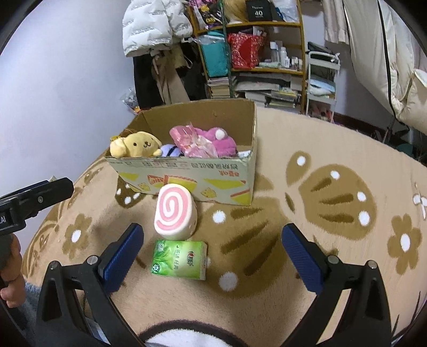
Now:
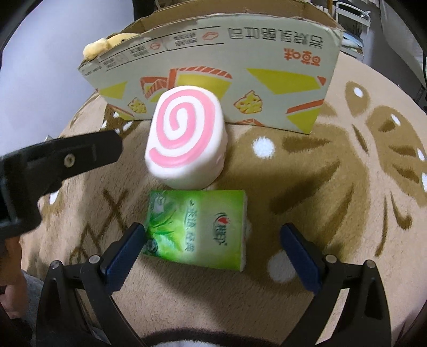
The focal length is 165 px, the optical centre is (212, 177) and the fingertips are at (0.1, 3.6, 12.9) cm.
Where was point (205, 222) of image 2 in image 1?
[183, 256]
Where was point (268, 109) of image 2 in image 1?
[219, 195]
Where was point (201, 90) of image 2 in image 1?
[181, 188]
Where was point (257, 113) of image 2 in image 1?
[214, 197]
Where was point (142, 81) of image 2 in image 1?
[148, 176]
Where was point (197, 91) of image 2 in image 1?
[179, 188]
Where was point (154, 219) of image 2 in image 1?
[158, 254]
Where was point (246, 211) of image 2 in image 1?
[205, 251]
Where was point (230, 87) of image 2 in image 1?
[196, 186]
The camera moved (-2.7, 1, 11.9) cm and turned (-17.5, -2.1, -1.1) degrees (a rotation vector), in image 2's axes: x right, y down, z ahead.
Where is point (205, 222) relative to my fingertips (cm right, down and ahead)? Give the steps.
In image 1: (183, 256)
Lens distortion: too large to triangulate
Depth ≈ 10.1 cm
Right of the camera = (x - centre x) · depth / focal length = (205 - 212) · 10.1 / 165 = -0.4 cm
Down from the camera = (y - centre y) · depth / focal length = (222 - 177) · 10.1 / 165 = 2.8 cm
Offset = (right, down, depth) - fingertips = (-0.4, 2.8, 10.1) - (0.1, 3.6, 12.9) = (-0.5, -0.8, -2.8) cm
Between the fingers? maybe
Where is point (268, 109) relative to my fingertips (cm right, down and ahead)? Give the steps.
In image 1: (219, 195)
Lens distortion: too large to triangulate
Depth ≈ 12.7 cm
Right of the camera ≈ 4.8 cm
Down from the camera ≈ -5.8 cm
Offset = (right, down, depth) - fingertips = (4.8, -5.8, 12.7) - (0.1, 3.6, 12.9) = (4.7, -9.4, -0.2) cm
Between the fingers? no
